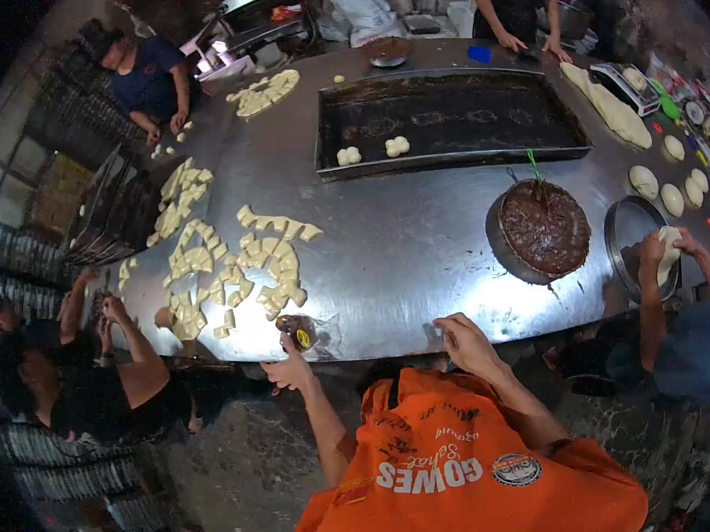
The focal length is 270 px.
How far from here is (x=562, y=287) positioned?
0.504 m

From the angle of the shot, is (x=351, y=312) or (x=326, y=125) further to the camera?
(x=326, y=125)

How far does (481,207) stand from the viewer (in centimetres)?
60.8

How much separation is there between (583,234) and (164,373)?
1089 mm

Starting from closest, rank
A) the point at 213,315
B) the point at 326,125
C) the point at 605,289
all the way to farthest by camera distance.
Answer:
1. the point at 605,289
2. the point at 213,315
3. the point at 326,125

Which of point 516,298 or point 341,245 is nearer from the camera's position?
point 516,298

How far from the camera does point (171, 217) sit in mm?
838

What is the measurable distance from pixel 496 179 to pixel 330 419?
68.8cm

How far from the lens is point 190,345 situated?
68.6 centimetres

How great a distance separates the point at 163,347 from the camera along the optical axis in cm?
70.1

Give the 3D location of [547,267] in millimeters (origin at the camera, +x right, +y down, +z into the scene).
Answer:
(419, 2, 491)

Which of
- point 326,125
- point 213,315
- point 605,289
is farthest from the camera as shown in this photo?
point 326,125

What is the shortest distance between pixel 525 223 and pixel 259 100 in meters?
1.040

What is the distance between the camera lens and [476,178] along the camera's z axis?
636 mm

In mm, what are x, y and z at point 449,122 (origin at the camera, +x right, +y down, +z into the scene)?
(268, -426, 688)

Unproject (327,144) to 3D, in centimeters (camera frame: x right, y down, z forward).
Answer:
(-8.8, -36.3, 75.8)

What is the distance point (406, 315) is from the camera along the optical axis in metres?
0.579

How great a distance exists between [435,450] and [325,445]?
0.786ft

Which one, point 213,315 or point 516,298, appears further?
point 213,315

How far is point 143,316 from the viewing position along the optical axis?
0.764 metres

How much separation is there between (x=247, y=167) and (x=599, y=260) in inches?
42.22

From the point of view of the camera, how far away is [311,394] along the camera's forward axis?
0.477 meters

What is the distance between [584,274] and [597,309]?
0.098 metres
